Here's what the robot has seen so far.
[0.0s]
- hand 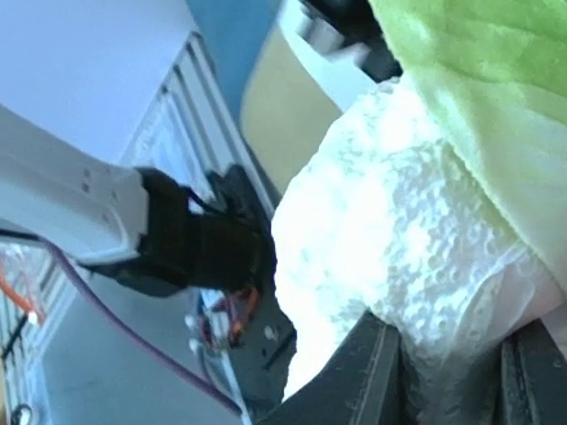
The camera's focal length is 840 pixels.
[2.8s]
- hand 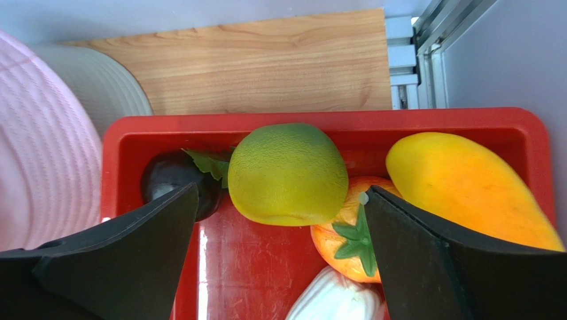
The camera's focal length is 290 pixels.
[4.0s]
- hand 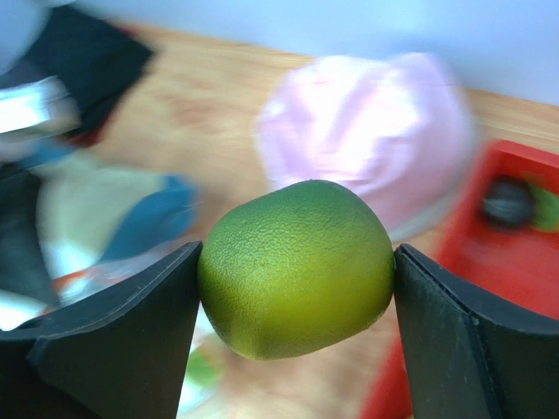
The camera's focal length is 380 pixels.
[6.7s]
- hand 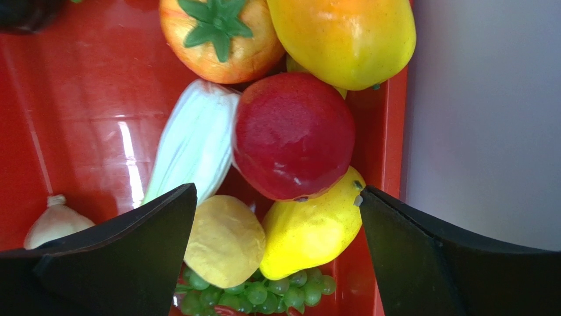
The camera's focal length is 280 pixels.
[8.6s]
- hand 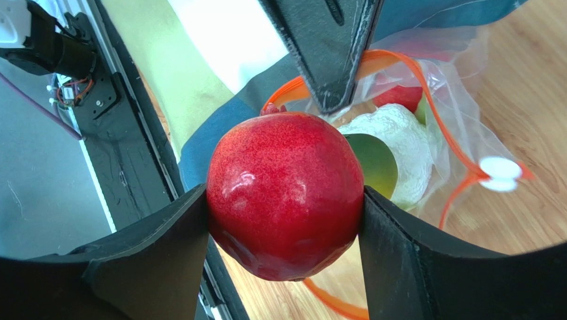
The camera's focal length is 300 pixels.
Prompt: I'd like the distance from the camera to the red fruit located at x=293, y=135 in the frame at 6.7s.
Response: around 14.4 centimeters

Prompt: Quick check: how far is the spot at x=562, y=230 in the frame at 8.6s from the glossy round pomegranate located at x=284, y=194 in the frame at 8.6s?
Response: around 32.9 centimeters

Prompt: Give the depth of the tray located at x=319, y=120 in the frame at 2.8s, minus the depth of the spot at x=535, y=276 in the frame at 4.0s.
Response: -20.2 centimeters

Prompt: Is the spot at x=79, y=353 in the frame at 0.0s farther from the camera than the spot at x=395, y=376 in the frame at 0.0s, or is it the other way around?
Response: the spot at x=79, y=353 in the frame at 0.0s

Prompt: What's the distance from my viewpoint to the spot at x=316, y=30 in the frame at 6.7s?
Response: around 13.1 centimeters

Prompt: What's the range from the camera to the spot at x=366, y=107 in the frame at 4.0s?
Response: around 36.4 centimeters

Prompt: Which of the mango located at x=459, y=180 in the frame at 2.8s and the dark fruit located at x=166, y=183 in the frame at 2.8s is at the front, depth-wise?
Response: the mango

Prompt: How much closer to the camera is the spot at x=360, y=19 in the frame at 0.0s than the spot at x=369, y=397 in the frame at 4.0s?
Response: 11.5 centimeters

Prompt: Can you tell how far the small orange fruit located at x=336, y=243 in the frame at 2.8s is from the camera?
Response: around 19.7 centimeters

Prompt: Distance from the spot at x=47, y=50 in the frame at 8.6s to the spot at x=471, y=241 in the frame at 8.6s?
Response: around 60.4 centimeters

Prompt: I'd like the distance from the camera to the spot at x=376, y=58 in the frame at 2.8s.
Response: around 26.4 centimeters

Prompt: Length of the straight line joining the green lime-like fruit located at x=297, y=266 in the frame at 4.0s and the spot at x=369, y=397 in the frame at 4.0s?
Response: around 28.7 centimeters

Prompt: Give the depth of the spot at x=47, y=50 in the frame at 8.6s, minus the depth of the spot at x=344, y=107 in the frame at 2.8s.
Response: 16.7 centimeters

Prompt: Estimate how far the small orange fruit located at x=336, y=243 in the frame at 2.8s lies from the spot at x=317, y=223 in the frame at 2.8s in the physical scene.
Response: around 3.7 centimeters

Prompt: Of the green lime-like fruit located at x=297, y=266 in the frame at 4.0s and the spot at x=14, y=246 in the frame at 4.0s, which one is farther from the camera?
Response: the spot at x=14, y=246 in the frame at 4.0s

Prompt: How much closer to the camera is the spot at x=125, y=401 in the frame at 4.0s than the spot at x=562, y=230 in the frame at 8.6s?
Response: 20.5 centimeters

